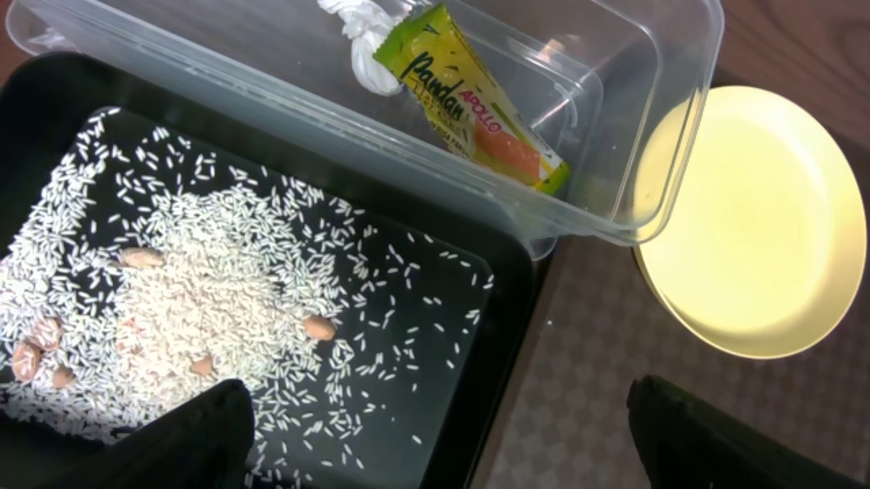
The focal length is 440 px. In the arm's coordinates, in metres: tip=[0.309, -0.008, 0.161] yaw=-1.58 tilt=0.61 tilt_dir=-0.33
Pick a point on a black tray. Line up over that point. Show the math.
Black tray: at (407, 435)
Spot straight below the gripper: (371, 335)
Offset right in the image ≈ 0.023 m
Offset up in the image ≈ -0.057 m
Image right, in the arm's axes = (cos(yaw), sin(yaw)) = (cos(-1.58), sin(-1.58)) = (-0.009, -1.000)
Image up, in the arm's axes = (-sin(yaw), cos(yaw)) = (1.000, -0.009)
Move = offset right × image right + offset up × image up = 0.023 × (-0.009, -1.000) + (-0.057) × (1.000, -0.009) = (-0.057, -0.022) m
Goal = tip + move = (0.309, -0.008) + (-0.057, -0.022) = (0.252, -0.030) m
Distance to move = √((-0.057)² + (-0.022)²) = 0.061 m
Lined up already (within 0.02 m)? 0.061 ≥ 0.02, so no
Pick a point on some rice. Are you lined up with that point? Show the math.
Rice: at (178, 313)
Spot straight below the gripper: (371, 335)
Offset right in the image ≈ -0.104 m
Offset up in the image ≈ 0.013 m
Image right, in the arm's axes = (cos(yaw), sin(yaw)) = (cos(-1.58), sin(-1.58)) = (-0.009, -1.000)
Image up, in the arm's axes = (-sin(yaw), cos(yaw)) = (1.000, -0.009)
Move = offset right × image right + offset up × image up = -0.104 × (-0.009, -1.000) + 0.013 × (1.000, -0.009) = (0.014, 0.104) m
Goal = tip + move = (0.309, -0.008) + (0.014, 0.104) = (0.323, 0.096) m
Distance to move = √(0.014² + 0.104²) = 0.105 m
Lined up (within 0.02 m)? 0.105 ≥ 0.02, so no
